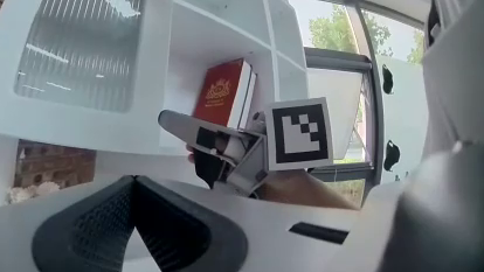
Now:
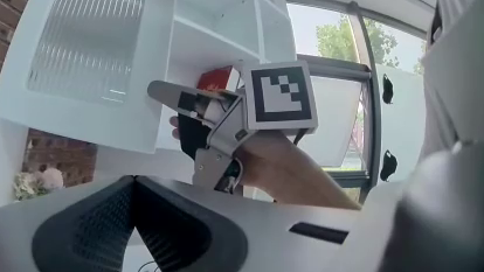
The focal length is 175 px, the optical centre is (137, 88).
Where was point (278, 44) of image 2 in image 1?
[286, 36]
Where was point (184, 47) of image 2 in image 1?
[190, 39]
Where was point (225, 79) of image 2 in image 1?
[236, 75]
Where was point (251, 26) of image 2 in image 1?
[259, 16]
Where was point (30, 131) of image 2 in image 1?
[21, 141]
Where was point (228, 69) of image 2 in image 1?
[239, 63]
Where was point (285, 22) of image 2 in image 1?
[290, 13]
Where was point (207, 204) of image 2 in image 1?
on the gripper
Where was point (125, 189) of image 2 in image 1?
on the gripper
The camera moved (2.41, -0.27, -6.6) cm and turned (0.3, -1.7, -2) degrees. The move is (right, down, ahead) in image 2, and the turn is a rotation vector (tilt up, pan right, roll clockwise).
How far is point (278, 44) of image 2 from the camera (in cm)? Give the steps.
Same point in image 1: (286, 36)
Lens distortion: too large to triangulate
Depth by eye: about 72.2 cm
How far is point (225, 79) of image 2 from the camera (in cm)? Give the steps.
Same point in image 1: (236, 75)
Lens distortion: too large to triangulate
Depth by eye: about 55.1 cm
